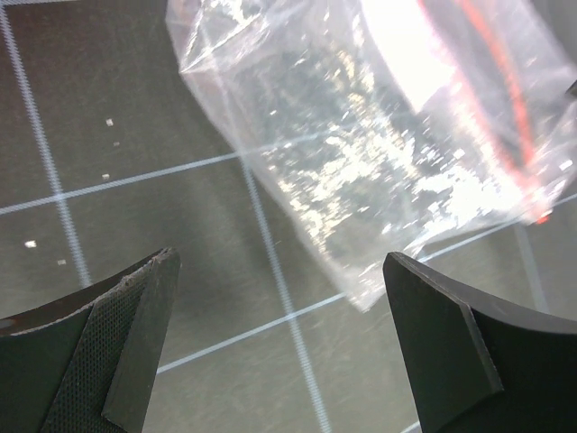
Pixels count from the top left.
Input: Depth order question: does the spot at pixel x=360, y=207 come after the spot at pixel x=554, y=114 going away from the camera? (yes/no)
Output: no
Input: the depth at the spot at pixel x=478, y=122 in m? Round it.
Output: 0.29
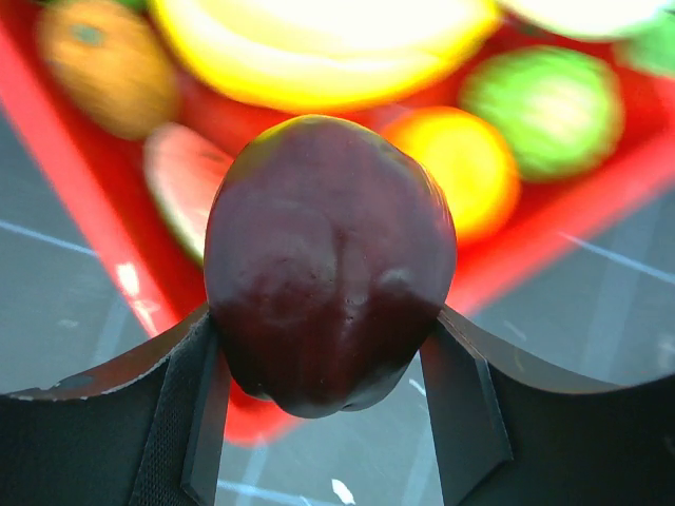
Input: Depth order question: does the spot at pixel x=120, y=459 come after the spot at pixel x=187, y=224 going away from the camera? (yes/no)
Output: no
Input: the depth at the spot at pixel x=471, y=377 in m? Round it.
Output: 0.08
